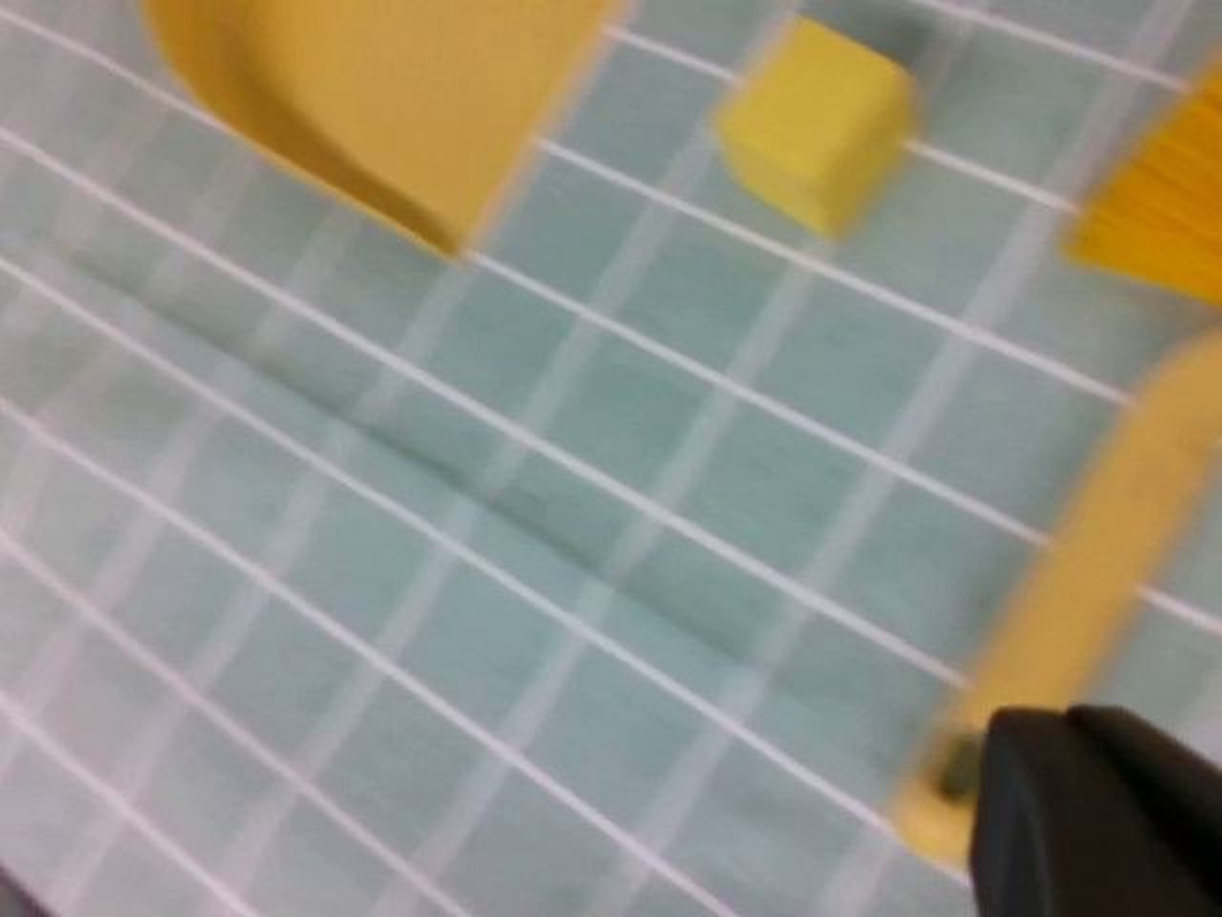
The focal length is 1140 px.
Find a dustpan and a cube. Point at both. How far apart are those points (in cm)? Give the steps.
Dustpan: pixel (365, 79), depth ≈ 37.1 cm
Cube: pixel (812, 125), depth ≈ 28.2 cm
Offset in the image plane ≈ 13.3 cm
Depth offset = 37.1 - 28.2 = 8.9 cm
Total distance = sqrt(offset in the image plane^2 + depth offset^2) = sqrt(13.3^2 + 8.9^2) = 16.0 cm
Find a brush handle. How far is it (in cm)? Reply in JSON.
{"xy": [1070, 595], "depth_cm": 25.8}
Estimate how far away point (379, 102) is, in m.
0.368
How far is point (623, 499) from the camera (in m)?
0.313
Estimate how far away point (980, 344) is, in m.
0.293
